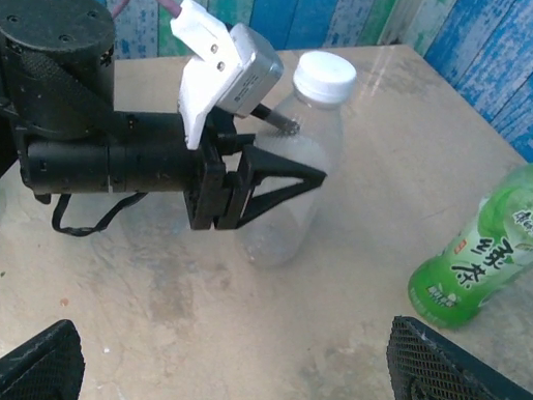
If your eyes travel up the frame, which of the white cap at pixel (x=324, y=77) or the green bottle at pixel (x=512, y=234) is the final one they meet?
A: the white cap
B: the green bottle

A

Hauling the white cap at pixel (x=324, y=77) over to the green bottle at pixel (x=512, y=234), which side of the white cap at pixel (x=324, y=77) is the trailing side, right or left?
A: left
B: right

A

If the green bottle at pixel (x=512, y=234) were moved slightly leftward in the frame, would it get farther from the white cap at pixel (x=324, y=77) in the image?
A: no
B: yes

A

